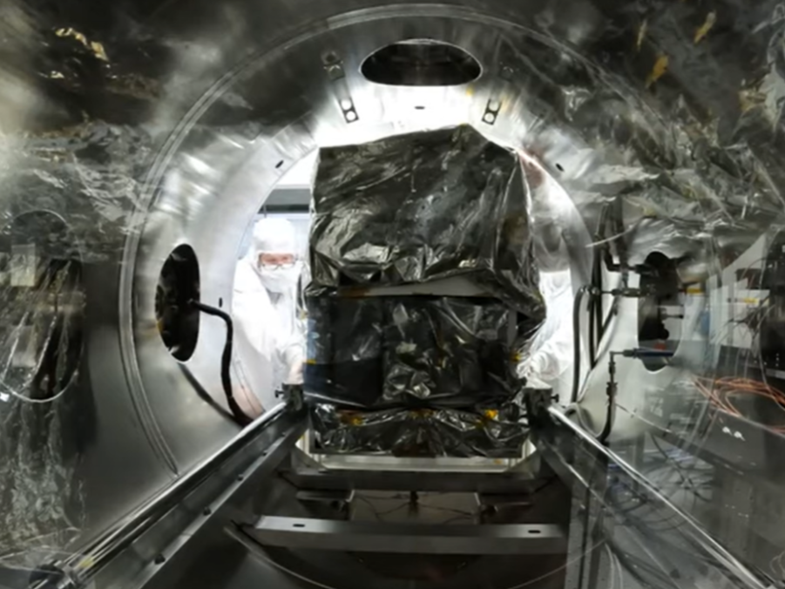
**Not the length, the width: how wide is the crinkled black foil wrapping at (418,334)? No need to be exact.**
1.2 metres

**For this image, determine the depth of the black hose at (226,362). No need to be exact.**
4.5 metres

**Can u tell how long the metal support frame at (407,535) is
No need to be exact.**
1.2 metres

